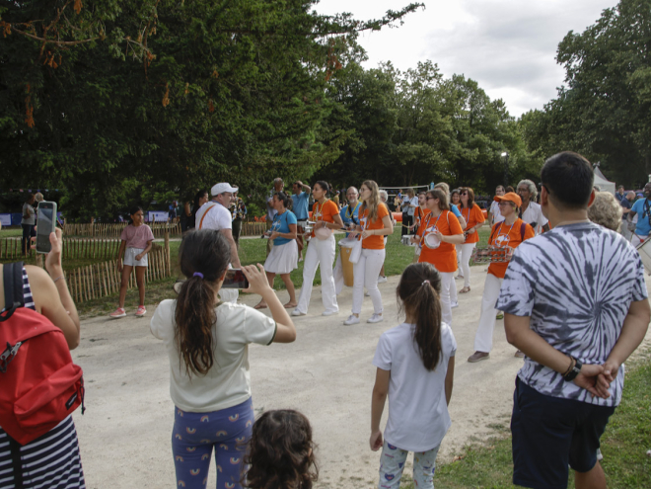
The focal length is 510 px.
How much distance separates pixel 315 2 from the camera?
60.8 ft

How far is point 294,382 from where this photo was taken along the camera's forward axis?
17.3ft

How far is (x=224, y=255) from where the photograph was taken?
234 cm

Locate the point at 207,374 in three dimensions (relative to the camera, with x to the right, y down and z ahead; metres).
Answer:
(-0.53, 0.59, 2.32)

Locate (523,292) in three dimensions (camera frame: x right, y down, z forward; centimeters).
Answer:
(85, 21, 216)

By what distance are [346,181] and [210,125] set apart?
125ft

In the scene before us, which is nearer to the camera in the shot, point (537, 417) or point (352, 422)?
point (537, 417)

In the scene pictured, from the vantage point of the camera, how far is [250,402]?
2439 millimetres

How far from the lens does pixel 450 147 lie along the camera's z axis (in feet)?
161

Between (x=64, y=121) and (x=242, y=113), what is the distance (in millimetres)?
3380

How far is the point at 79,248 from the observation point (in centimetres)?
1698

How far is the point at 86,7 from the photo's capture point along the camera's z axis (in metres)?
7.66

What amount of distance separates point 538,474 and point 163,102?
8285mm

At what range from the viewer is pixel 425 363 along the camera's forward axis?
2.60 meters

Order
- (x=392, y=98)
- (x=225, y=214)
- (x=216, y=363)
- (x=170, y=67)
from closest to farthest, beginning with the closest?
1. (x=216, y=363)
2. (x=225, y=214)
3. (x=170, y=67)
4. (x=392, y=98)

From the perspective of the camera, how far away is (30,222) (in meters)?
18.7

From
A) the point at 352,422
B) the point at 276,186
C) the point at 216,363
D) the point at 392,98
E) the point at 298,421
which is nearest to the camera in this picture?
the point at 298,421

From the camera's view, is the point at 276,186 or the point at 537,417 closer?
the point at 537,417

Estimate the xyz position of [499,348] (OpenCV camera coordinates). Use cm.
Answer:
(223, 133, 647)

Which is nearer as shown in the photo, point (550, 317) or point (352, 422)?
point (550, 317)

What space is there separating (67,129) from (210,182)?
304 cm

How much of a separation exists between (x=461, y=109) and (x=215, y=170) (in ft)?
159

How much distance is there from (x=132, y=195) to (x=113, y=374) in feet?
67.2
